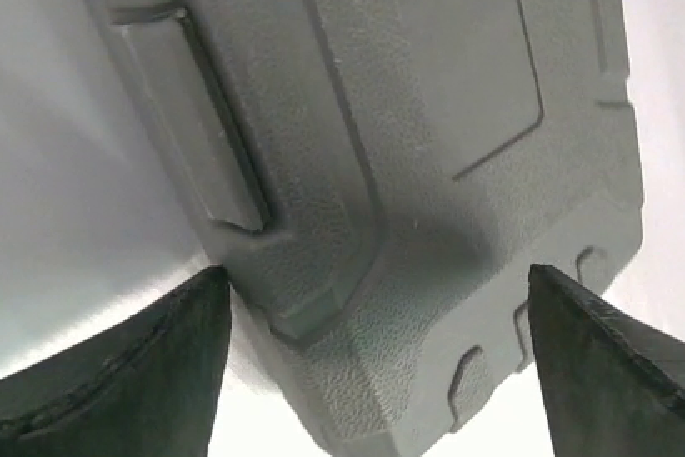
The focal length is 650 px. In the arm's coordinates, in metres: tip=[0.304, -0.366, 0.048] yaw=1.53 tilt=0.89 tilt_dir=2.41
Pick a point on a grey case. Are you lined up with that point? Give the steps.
Grey case: at (362, 30)
Going straight down, the gripper lands at: (378, 283)
Offset right in the image ≈ -0.013 m
Offset up in the image ≈ 0.057 m
Image right, in the arm's axes = (cos(yaw), sin(yaw)) = (cos(1.53), sin(1.53)) = (0.041, 0.999)
Image up, in the arm's axes = (-sin(yaw), cos(yaw)) = (-0.999, 0.041)
Move = offset right * image right + offset up * image up = -0.013 * (0.041, 0.999) + 0.057 * (-0.999, 0.041) = (-0.057, -0.011) m
Goal = tip + move = (0.304, -0.366) + (-0.057, -0.011) = (0.247, -0.377) m
Distance to move = sqrt((-0.057)^2 + (-0.011)^2) = 0.058 m
Lined up (within 0.02 m)? 0.058 >= 0.02, so no
